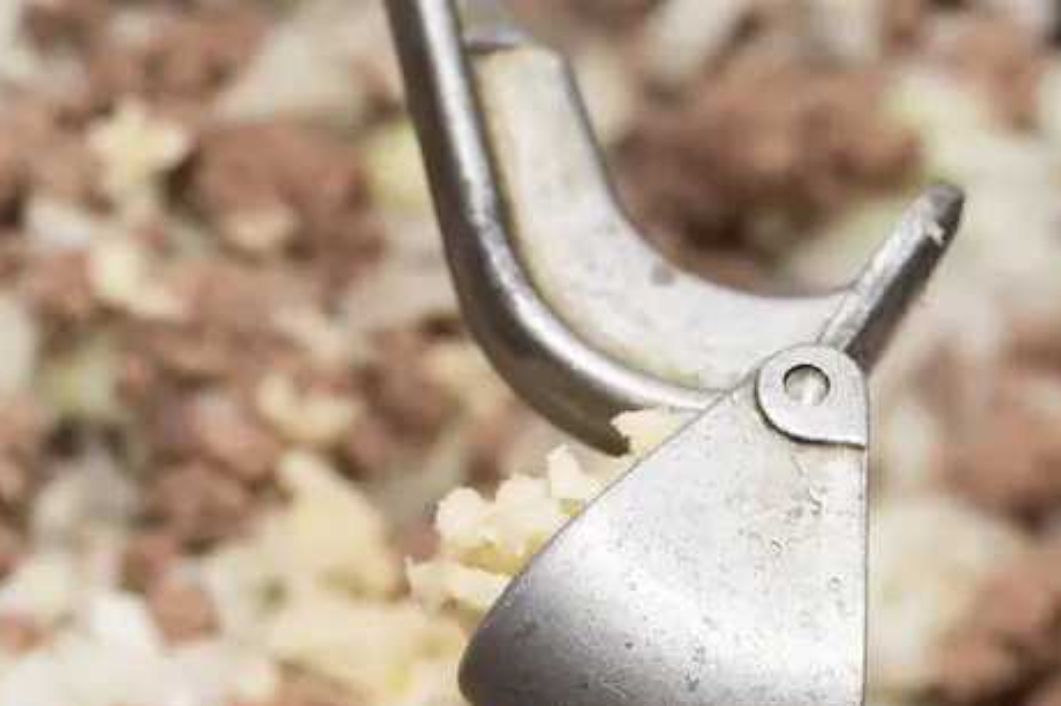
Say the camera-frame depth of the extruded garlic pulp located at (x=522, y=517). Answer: 0.21 meters
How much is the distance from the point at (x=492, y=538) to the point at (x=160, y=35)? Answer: 0.12 meters
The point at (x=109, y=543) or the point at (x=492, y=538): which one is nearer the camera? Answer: the point at (x=492, y=538)
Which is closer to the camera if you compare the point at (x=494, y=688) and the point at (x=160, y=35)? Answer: the point at (x=494, y=688)
